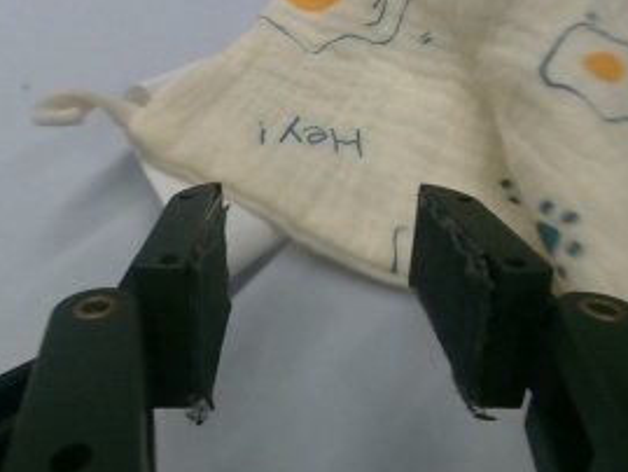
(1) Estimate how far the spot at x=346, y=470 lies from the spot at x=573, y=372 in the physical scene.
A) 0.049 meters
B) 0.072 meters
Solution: B
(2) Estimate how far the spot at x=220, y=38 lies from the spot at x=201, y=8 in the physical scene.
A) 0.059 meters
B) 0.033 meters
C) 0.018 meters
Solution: C
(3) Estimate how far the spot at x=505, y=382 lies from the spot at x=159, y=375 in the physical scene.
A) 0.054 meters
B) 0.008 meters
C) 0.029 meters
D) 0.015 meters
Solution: A
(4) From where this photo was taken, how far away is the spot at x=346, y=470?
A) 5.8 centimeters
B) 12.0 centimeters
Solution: B
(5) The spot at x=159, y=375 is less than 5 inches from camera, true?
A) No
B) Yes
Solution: B
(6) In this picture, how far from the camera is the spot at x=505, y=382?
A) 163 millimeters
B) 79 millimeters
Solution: B
